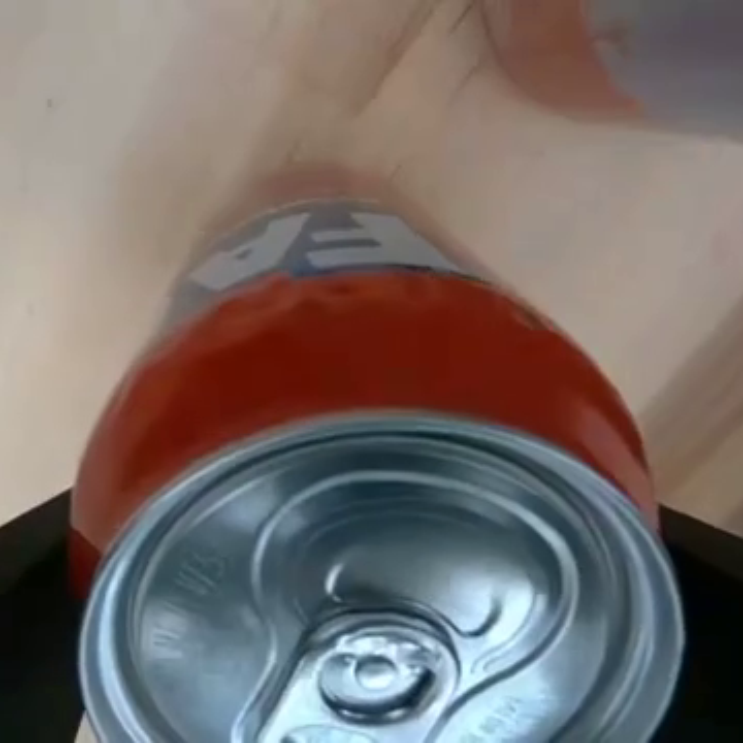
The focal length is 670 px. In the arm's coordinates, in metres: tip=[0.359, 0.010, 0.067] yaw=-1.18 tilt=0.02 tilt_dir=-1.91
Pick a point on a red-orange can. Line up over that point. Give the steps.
Red-orange can: at (360, 424)
Spot straight below the gripper: (346, 490)
Gap right in the picture ≈ -0.004 m
Gap up in the picture ≈ 0.031 m
Picture right, in the arm's axes = (cos(yaw), sin(yaw)) = (cos(-1.18), sin(-1.18)) = (0.381, -0.925)
Picture up, in the arm's axes = (-sin(yaw), cos(yaw)) = (0.925, 0.381)
Move = gap right × picture right + gap up × picture up = -0.004 × (0.381, -0.925) + 0.031 × (0.925, 0.381) = (0.027, 0.016) m
New position = tip + move = (0.359, 0.010) + (0.027, 0.016) = (0.386, 0.026) m
Length of the move = √(0.027² + 0.016²) = 0.031 m
Lined up before the move (within 0.02 m)? 0.031 ≥ 0.02, so no
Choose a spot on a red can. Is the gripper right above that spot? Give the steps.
Red can: at (337, 316)
Spot straight below the gripper: (346, 490)
Gap right in the picture ≈ -0.005 m
Gap up in the picture ≈ 0.038 m
Picture right, in the arm's axes = (cos(yaw), sin(yaw)) = (cos(-1.18), sin(-1.18)) = (0.381, -0.925)
Picture up, in the arm's axes = (-sin(yaw), cos(yaw)) = (0.925, 0.381)
Move = gap right × picture right + gap up × picture up = -0.005 × (0.381, -0.925) + 0.038 × (0.925, 0.381) = (0.033, 0.019) m
New position = tip + move = (0.359, 0.010) + (0.033, 0.019) = (0.392, 0.029) m
Length of the move = √(0.033² + 0.019²) = 0.038 m
Lined up (within 0.02 m)? 0.038 ≥ 0.02, so no
